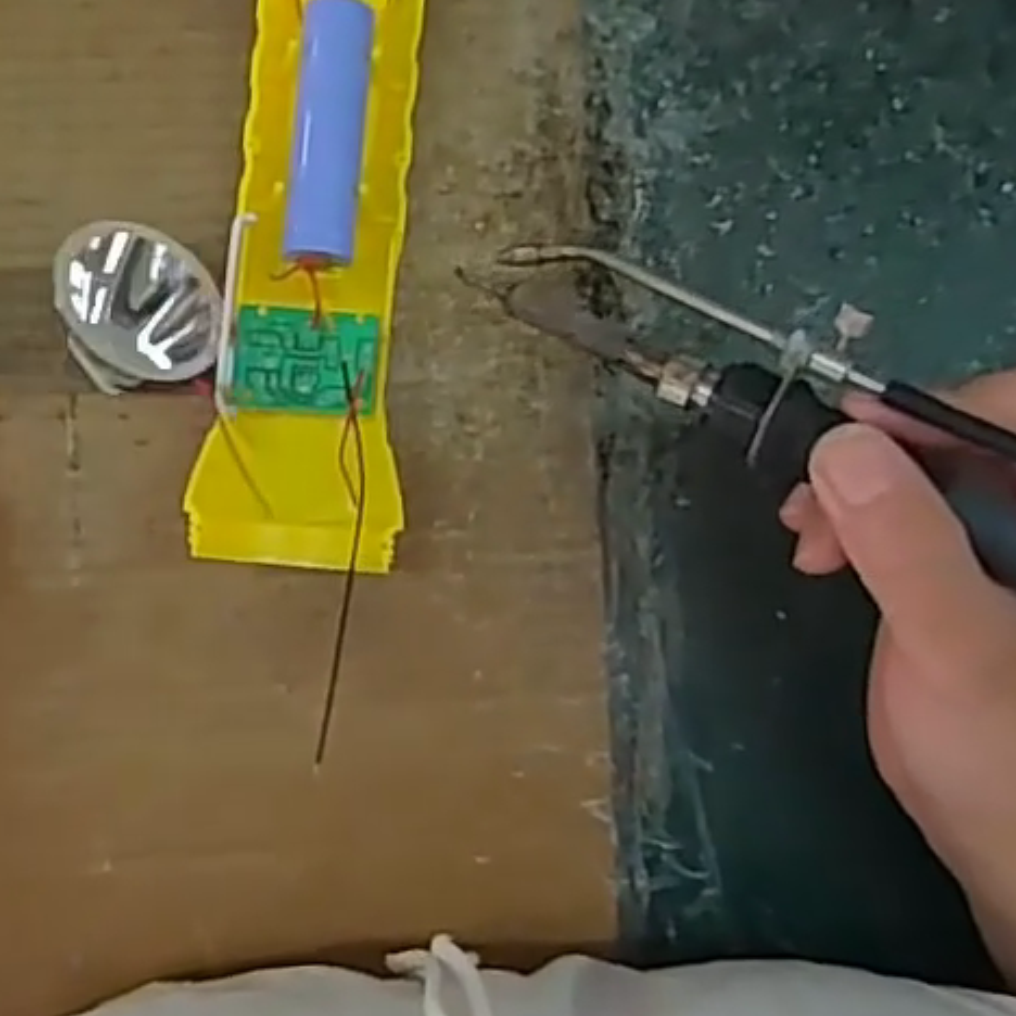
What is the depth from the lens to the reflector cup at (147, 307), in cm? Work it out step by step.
Opposite edges: (135, 222), (135, 391)
Physical span across the view ≈ 4.2 cm
Span in pixels = 391 − 222 = 169 px
Focal length ≈ 1270 px
Distance = focal length × physical span ÷ span in pixels = 1270 × 4.2 ÷ 169 = 31.6 cm
